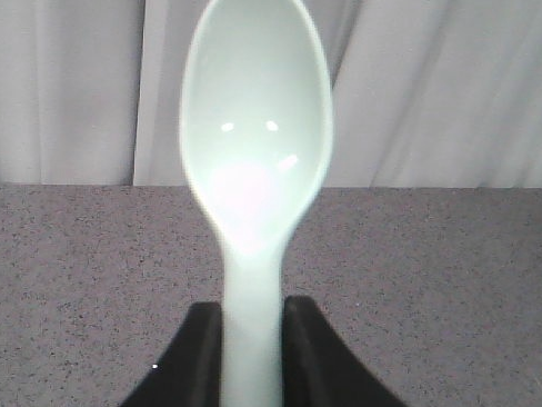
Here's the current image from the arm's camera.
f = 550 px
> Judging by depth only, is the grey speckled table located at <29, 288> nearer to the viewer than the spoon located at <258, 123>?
No.
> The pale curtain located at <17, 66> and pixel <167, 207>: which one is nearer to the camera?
The pale curtain located at <17, 66>.
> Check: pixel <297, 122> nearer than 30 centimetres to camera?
Yes.
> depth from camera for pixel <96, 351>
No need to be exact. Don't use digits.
Fifty centimetres.
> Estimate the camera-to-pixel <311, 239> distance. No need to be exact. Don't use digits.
Sixty-six centimetres.
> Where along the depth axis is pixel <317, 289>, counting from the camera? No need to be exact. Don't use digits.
Sixty-one centimetres.
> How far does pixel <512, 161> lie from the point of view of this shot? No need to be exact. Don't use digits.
Eighty-one centimetres.
